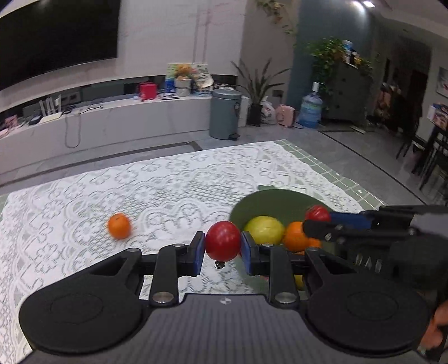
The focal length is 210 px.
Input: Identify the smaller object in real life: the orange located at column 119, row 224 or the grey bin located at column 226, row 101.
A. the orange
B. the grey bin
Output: A. the orange
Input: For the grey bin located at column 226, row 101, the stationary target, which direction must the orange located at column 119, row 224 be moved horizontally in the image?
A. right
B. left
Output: A. right
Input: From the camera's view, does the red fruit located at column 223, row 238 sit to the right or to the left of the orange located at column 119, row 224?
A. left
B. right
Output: B. right
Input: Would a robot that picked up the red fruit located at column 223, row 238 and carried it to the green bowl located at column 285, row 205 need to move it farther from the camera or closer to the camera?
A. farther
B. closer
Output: A. farther
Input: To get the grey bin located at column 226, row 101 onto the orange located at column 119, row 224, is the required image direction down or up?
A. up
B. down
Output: B. down
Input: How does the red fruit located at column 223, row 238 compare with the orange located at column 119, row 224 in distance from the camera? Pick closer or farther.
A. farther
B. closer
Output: B. closer
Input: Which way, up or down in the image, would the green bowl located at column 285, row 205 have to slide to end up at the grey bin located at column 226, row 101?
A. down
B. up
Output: B. up
